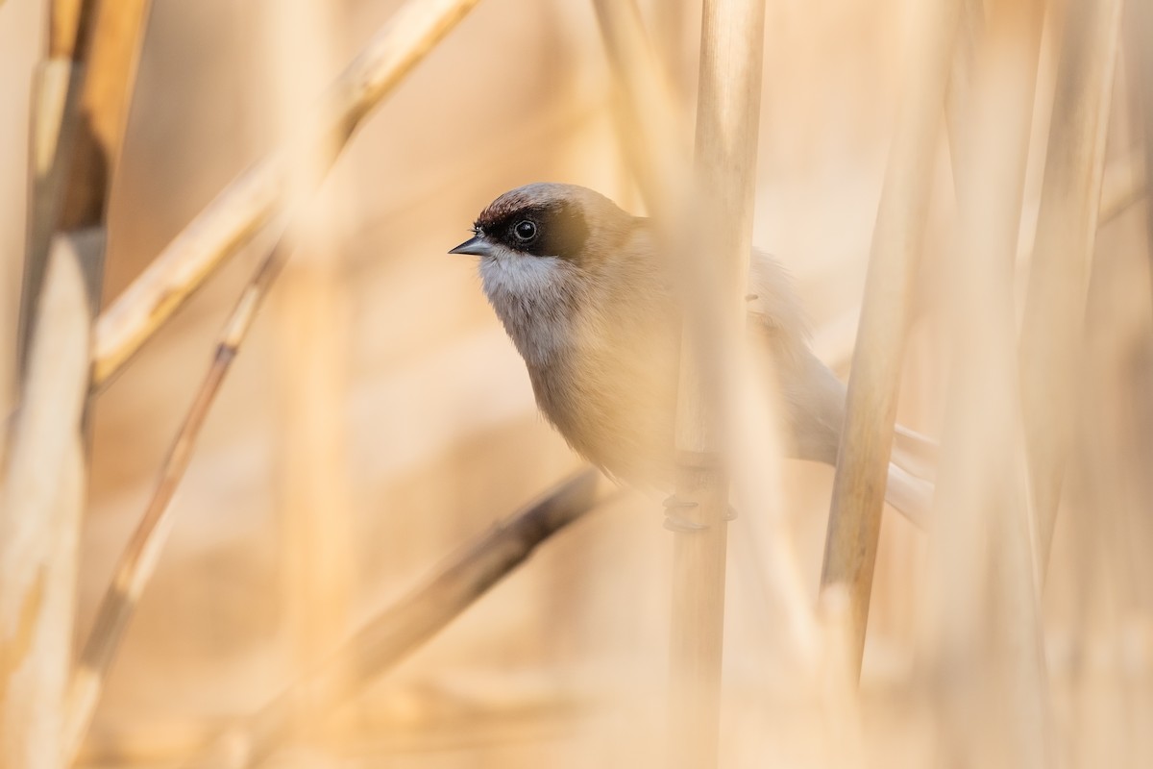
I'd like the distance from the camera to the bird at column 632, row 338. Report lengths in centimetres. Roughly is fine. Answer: About 29 cm.
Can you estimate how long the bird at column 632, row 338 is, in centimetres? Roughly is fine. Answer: About 11 cm.
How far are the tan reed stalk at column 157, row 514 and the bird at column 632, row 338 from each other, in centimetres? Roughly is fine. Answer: About 10 cm.
